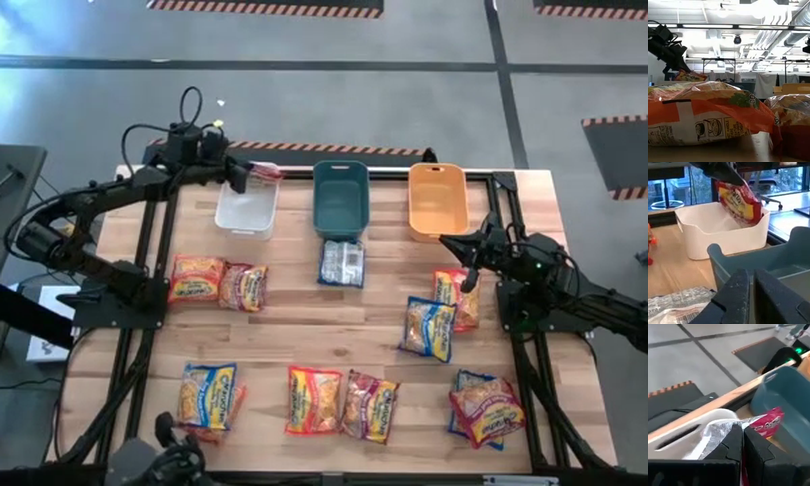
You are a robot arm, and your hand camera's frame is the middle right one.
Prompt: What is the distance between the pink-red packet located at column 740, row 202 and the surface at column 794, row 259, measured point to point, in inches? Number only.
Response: 7.8

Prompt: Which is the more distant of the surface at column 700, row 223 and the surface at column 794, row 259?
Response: surface at column 700, row 223

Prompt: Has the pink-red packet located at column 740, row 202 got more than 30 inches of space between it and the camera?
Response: no

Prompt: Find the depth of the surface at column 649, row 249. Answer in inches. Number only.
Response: 23.6

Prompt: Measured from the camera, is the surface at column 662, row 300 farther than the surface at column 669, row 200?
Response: no

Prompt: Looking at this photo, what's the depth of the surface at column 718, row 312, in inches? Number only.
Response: 2.6

